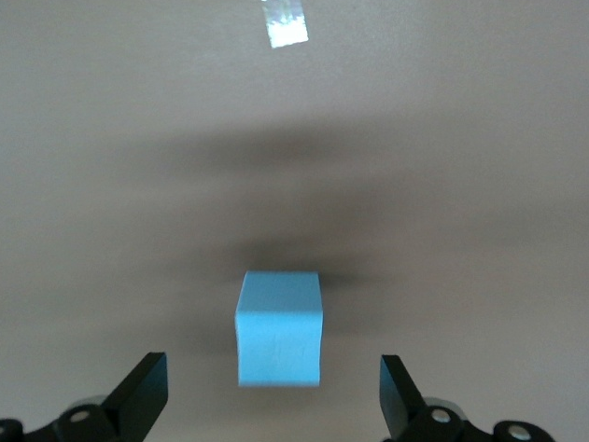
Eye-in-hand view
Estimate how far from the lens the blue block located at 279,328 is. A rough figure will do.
Looks like 25 centimetres.

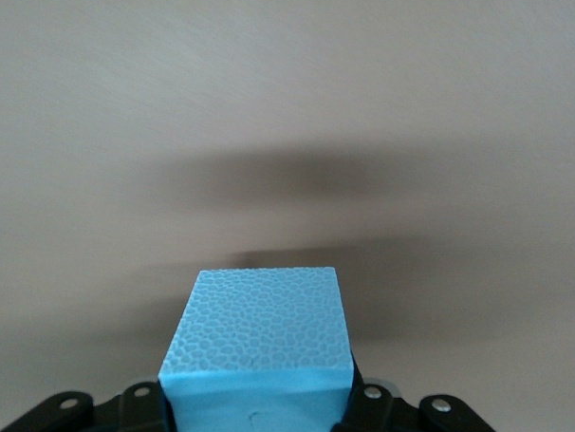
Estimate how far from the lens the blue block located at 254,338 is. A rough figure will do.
Looks like 13 centimetres.

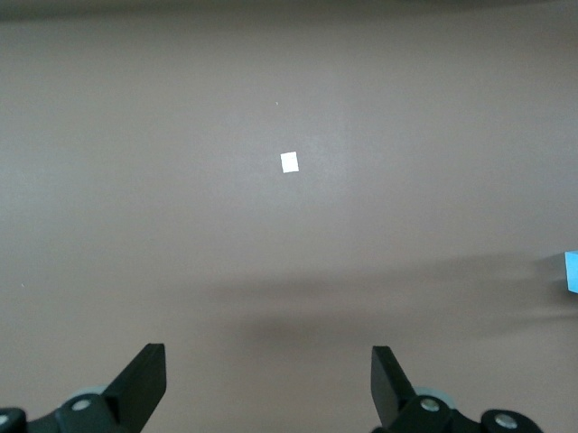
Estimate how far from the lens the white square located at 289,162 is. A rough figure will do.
Looks like 55 centimetres.

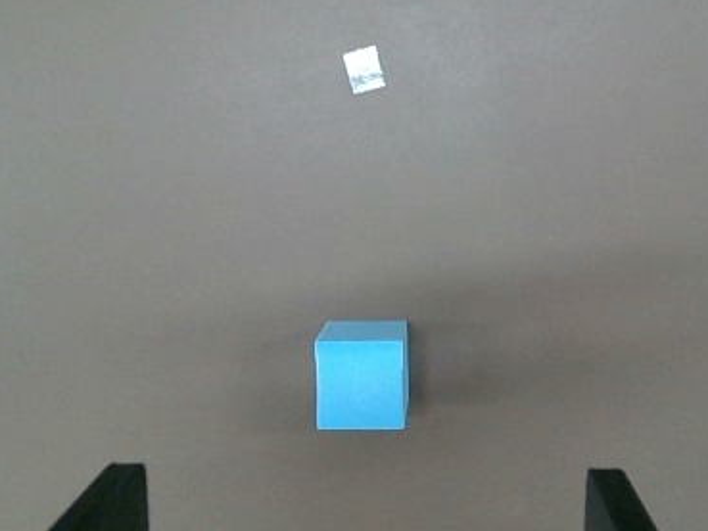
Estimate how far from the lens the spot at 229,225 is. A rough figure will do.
Looks like 56 centimetres.

